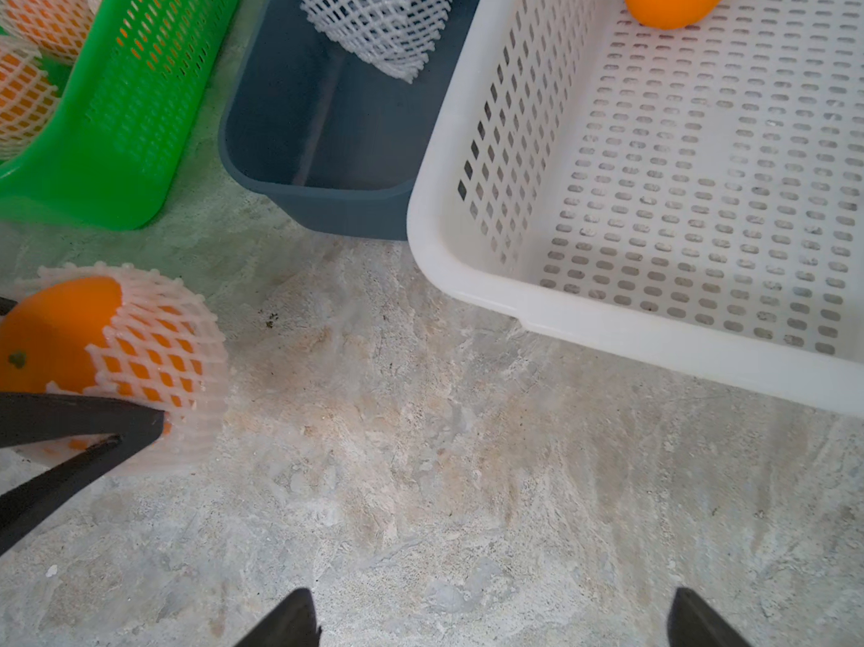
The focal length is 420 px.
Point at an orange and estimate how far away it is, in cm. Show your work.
Location: (666, 2)
Edge pixels: (627, 4), (716, 4)
Apparent span = 716 - 627 = 89 px
Actual span ≈ 5.7 cm
Distance = focal length · actual span / apparent span = 420 · 5.7 / 89 = 26.9 cm
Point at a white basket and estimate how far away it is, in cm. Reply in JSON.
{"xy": [777, 200], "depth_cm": 25.5}
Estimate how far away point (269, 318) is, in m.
0.310
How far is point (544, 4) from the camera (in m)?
0.233
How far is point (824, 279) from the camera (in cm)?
24.0
